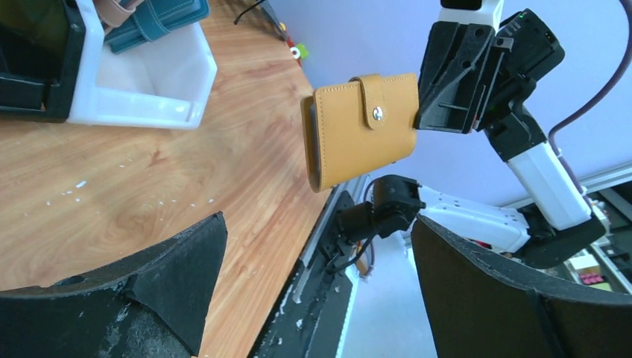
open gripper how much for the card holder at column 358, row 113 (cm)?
7.4 cm

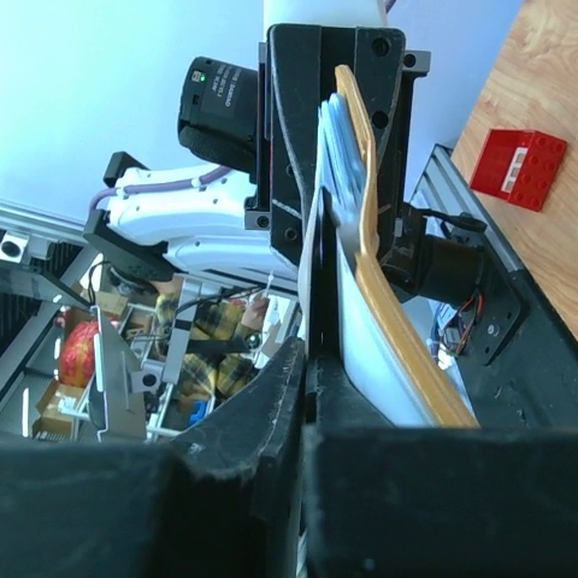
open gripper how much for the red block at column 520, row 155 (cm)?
6.3 cm

